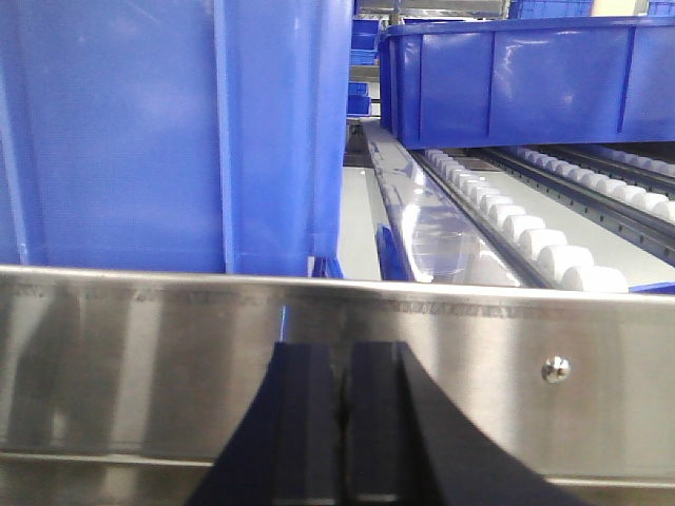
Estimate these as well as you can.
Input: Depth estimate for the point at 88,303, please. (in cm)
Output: 19.8 cm.
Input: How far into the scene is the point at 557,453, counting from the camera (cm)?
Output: 19.9 cm.
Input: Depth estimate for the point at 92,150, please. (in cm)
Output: 18.5 cm.
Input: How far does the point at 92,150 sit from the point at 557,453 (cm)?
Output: 20.5 cm.
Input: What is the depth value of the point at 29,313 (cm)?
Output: 19.8 cm.
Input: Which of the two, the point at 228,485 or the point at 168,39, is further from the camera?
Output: The point at 168,39.
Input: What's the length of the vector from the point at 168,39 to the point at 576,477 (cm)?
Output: 22.5 cm.
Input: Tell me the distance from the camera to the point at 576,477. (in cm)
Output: 20.5 cm.
